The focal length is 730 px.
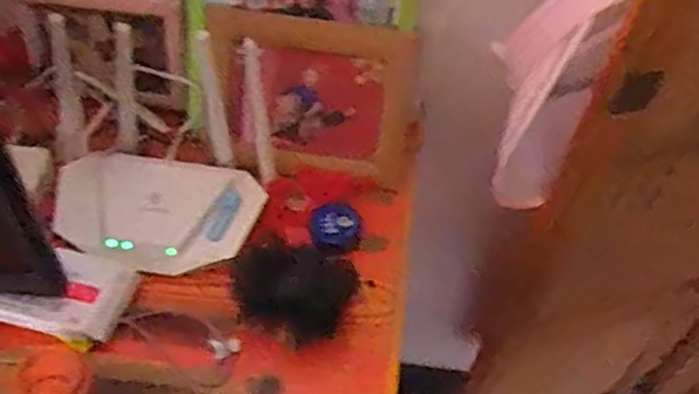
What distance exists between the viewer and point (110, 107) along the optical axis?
78.8cm

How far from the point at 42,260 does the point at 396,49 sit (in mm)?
384

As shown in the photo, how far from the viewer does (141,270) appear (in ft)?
2.274

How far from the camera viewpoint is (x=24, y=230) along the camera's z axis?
23.16 inches

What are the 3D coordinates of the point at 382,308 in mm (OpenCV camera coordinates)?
(32, 107, 693)

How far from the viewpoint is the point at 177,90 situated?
79.2 cm

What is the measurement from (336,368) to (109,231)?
25.3cm

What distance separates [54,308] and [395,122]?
14.82 inches

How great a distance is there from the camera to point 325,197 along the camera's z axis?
0.746 m

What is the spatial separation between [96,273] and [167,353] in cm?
10.0

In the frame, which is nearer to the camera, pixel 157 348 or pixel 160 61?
pixel 157 348

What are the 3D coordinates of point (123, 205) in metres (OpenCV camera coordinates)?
(-0.222, 0.009, 0.715)

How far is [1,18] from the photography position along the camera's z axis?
80.0 centimetres

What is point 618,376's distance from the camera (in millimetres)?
1137

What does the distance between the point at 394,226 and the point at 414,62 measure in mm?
165

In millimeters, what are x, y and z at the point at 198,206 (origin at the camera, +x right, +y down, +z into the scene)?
(-151, 10, 726)

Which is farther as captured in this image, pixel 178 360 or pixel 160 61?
pixel 160 61

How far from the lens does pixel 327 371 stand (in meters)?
0.655

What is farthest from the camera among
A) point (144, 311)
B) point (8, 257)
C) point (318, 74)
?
point (318, 74)

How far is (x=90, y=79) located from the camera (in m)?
0.780

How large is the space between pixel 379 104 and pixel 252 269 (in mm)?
209

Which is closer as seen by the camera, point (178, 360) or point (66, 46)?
point (178, 360)

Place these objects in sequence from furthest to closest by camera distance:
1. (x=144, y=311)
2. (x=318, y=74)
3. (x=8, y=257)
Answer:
1. (x=318, y=74)
2. (x=144, y=311)
3. (x=8, y=257)
